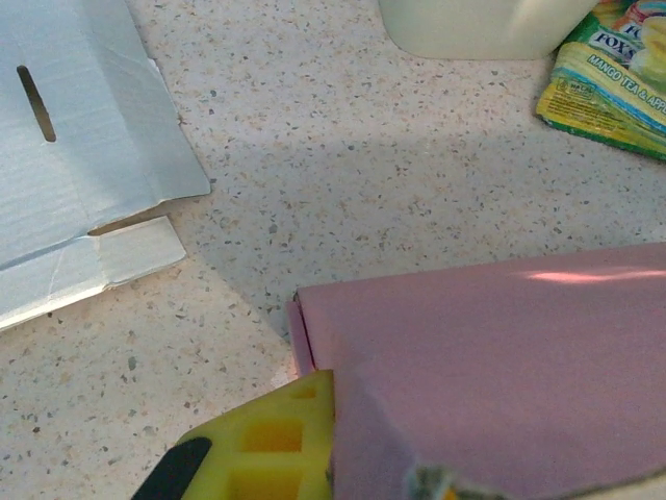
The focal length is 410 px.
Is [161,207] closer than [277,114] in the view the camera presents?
Yes

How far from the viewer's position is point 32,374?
165mm

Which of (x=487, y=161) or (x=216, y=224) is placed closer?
(x=216, y=224)

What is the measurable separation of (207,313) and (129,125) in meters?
0.094

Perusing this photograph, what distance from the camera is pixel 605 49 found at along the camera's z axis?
234mm

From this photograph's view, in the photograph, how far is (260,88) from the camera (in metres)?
0.223

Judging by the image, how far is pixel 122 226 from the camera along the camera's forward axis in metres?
0.180

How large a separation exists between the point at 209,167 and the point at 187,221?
3.1cm

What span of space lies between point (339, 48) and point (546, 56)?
0.136m

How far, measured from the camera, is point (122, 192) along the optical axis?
0.176 metres

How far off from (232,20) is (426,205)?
156 mm

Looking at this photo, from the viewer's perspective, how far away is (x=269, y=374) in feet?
0.583

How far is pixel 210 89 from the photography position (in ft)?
0.716

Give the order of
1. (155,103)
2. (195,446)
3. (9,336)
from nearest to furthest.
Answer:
(195,446), (9,336), (155,103)

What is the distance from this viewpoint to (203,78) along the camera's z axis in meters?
0.219

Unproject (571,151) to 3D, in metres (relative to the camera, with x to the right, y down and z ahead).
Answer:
(0.143, -0.058, 0.240)

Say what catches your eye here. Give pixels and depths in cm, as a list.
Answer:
- snack packet [613, 73]: 23.1 cm

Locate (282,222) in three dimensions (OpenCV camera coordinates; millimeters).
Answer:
(-25, -13, 200)
